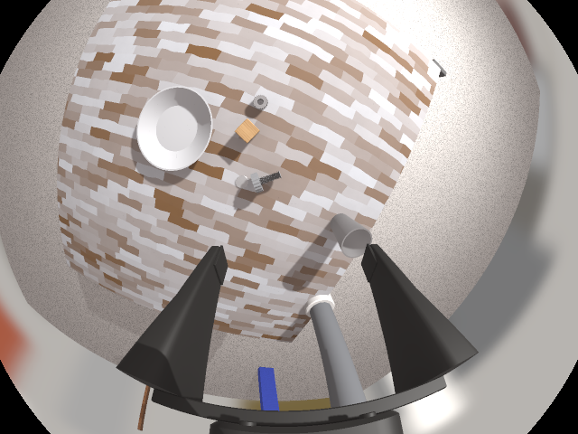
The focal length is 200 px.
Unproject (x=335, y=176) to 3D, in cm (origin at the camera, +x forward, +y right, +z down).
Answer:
(41.2, 9.9, -8.5)

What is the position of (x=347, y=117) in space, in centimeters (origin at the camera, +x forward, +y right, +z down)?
(36.4, 11.9, -20.4)

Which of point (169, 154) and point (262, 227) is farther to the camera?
point (262, 227)

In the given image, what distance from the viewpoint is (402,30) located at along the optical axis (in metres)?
0.909

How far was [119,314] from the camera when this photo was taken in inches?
62.22

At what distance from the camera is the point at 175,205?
0.383 m

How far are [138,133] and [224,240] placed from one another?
0.297m

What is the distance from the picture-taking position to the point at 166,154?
0.332m

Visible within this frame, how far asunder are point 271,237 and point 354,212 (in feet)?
0.660

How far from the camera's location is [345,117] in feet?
1.192

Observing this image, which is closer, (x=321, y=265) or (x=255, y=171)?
(x=255, y=171)

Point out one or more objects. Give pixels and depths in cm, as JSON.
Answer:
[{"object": "coin", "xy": [241, 182], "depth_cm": 38.6}, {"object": "bolt", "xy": [262, 180], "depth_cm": 36.8}, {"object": "gear", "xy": [260, 99], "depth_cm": 32.0}, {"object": "cup", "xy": [354, 240], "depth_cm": 42.1}, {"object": "block", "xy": [247, 130], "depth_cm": 32.1}, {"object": "plate", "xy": [174, 127], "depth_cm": 31.8}]

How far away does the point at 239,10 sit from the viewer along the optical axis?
239mm

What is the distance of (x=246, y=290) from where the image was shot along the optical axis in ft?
1.637

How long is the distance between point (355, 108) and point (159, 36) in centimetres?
44.9

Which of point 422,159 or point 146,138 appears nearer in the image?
point 146,138

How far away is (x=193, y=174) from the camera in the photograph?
0.366 m

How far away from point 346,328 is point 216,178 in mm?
2392
